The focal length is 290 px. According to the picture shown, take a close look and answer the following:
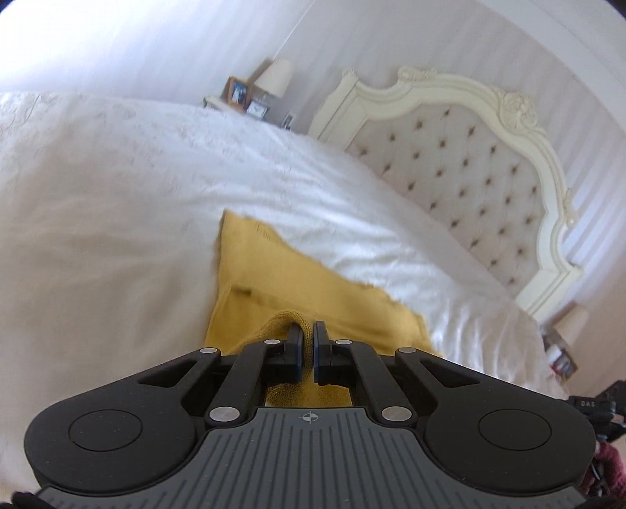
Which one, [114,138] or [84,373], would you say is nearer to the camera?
[84,373]

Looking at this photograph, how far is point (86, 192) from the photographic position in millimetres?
283

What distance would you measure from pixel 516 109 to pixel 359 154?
94.0 centimetres

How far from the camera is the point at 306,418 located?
60 millimetres

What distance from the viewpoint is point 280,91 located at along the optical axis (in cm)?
154.2

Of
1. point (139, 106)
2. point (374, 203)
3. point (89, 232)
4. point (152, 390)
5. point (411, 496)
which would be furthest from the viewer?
point (374, 203)

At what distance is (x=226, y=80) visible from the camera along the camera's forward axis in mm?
1456

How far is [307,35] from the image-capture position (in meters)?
1.47

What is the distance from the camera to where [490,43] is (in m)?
1.04

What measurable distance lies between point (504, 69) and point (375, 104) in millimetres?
813

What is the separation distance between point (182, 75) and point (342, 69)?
3.034ft

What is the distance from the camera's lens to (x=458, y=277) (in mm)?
937

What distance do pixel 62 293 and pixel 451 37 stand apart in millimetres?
1920

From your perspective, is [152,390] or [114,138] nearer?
[152,390]

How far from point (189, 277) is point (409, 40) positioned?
176.4 centimetres

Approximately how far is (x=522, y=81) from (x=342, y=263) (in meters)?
1.56

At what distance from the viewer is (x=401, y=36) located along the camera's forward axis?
1.26m

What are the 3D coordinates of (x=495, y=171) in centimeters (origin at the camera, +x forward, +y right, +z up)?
(122.7, 97.1, 47.0)

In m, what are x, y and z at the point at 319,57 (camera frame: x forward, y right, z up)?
(1.496, 0.067, 1.284)

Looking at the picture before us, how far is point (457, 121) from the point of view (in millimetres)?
1246

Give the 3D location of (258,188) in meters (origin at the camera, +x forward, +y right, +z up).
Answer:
(0.568, -0.102, 0.149)

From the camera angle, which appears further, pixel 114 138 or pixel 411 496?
pixel 114 138

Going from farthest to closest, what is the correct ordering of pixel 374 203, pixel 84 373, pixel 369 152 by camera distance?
pixel 369 152 → pixel 374 203 → pixel 84 373
